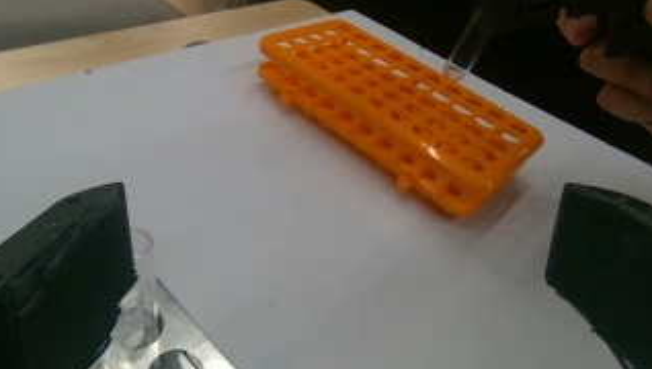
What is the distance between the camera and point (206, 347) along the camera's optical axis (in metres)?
0.157

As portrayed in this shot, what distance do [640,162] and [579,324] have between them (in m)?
0.281

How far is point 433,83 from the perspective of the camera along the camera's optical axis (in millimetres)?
422

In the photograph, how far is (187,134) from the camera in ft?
1.182

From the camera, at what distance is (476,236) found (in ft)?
1.144

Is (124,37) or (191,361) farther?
(124,37)

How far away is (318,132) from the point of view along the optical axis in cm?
40.4

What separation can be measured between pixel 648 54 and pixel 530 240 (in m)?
0.151

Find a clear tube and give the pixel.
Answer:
(140, 255)

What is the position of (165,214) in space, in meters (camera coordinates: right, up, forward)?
(-0.109, -0.020, 0.292)

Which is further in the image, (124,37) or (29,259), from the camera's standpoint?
(124,37)

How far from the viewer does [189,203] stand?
0.998ft

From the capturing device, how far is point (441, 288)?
302 mm

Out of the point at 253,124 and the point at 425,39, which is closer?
the point at 253,124

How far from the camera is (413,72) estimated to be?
429 mm

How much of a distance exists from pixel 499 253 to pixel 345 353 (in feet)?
0.513

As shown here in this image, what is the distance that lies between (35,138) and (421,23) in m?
1.108

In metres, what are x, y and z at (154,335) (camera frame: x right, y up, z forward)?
(-0.062, -0.055, 0.155)
